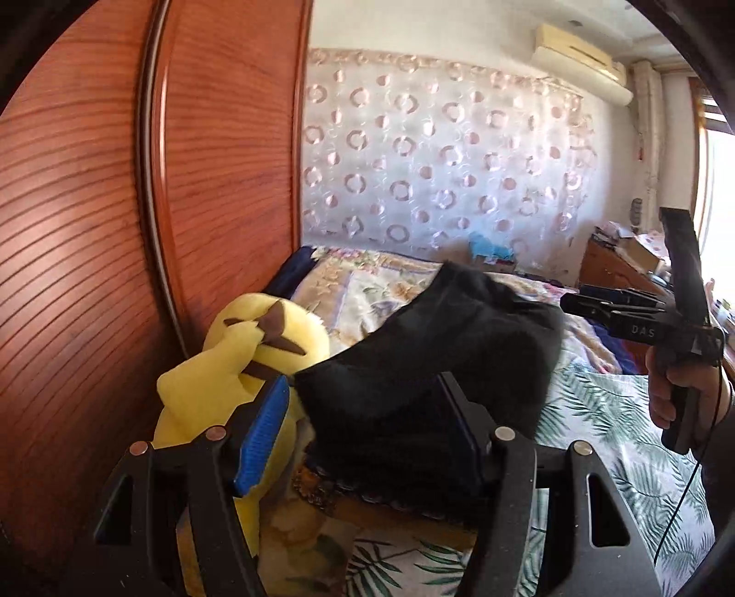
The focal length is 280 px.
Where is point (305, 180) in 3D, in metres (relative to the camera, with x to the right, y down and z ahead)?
(-0.379, -0.889, 1.804)

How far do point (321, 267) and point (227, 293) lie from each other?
42.7 centimetres

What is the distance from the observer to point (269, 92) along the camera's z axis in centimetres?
63.1

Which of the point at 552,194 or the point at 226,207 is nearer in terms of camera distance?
the point at 226,207

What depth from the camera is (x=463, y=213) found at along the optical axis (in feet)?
5.700

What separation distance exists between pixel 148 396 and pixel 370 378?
1.773ft

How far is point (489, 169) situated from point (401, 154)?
0.586 metres

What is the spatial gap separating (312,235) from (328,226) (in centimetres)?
14.8

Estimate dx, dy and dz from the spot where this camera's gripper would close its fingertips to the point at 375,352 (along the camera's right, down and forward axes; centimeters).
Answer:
(1.1, -0.4, 7.4)

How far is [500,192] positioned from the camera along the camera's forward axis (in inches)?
63.44

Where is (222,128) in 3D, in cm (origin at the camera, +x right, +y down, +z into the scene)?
(-31.4, -41.2, 49.5)

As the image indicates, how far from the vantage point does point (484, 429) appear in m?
0.078

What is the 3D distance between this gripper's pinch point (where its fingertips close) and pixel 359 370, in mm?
54

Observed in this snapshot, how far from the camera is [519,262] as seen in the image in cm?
176.8

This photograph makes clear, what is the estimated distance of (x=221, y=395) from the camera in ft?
0.989

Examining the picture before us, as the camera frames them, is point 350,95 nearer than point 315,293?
No

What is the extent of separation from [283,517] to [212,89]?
82.5 centimetres

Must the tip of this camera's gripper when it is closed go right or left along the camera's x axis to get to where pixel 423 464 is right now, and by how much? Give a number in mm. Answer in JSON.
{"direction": "right", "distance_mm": 36}

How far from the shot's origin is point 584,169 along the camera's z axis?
1.337 m

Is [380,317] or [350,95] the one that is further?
[350,95]

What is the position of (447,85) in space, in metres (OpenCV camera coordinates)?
(0.555, -1.416, 1.323)

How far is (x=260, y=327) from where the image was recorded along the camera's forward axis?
0.390m

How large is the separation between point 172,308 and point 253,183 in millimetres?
419

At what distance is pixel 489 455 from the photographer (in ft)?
0.223

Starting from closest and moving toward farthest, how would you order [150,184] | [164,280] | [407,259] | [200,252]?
[150,184], [164,280], [200,252], [407,259]

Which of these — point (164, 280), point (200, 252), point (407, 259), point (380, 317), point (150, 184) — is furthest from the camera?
point (407, 259)

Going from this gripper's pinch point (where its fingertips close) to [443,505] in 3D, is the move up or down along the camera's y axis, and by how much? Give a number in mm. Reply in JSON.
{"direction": "down", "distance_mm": 90}
